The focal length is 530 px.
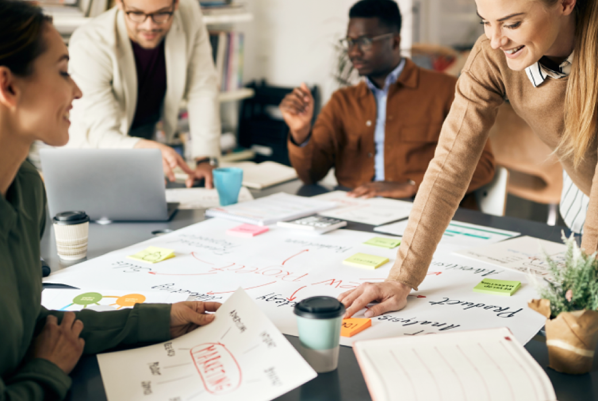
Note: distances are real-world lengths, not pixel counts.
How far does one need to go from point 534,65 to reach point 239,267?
71 centimetres

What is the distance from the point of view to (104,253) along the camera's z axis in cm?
118

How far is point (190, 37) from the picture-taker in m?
2.24

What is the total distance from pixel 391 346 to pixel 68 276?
0.67m

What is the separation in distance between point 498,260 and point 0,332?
3.00 feet

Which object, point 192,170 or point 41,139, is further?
point 192,170

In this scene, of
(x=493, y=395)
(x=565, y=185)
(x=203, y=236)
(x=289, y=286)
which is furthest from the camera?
(x=565, y=185)

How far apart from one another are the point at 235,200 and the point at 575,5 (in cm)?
98

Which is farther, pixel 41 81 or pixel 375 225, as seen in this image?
pixel 375 225

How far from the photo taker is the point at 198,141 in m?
2.28

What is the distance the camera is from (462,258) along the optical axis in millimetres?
1150

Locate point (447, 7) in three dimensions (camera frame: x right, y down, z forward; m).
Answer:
(0.93, -1.22, 3.37)

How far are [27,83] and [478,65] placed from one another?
0.82m

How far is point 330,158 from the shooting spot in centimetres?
211

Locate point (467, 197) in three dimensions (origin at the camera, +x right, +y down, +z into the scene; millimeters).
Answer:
(601, -11, 1898)

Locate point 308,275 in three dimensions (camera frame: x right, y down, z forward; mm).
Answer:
(19, 147, 1046)

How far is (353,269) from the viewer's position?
1.08 metres

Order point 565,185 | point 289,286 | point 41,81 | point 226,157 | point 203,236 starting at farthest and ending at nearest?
point 226,157
point 565,185
point 203,236
point 289,286
point 41,81

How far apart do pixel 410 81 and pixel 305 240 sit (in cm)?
108

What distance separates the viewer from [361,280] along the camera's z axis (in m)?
1.02

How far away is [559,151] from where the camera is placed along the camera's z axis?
1149mm

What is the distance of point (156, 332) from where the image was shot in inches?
30.3

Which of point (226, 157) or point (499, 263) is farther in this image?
point (226, 157)
